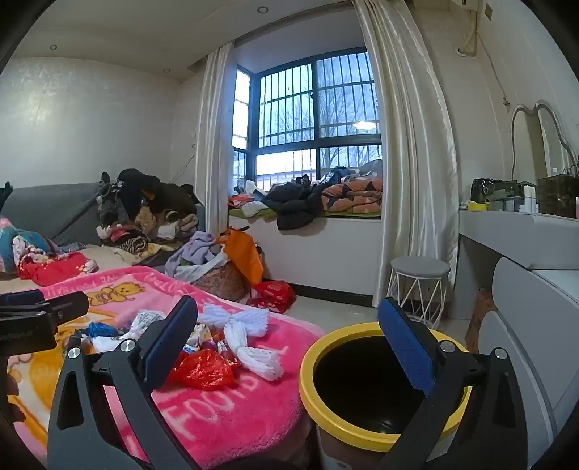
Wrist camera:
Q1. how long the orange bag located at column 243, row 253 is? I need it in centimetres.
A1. ~48 cm

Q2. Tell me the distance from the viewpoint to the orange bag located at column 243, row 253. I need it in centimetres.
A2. ~163 cm

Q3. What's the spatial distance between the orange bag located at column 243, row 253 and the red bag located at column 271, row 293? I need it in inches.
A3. ~14 in

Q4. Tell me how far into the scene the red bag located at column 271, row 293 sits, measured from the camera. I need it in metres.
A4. ~1.57 m

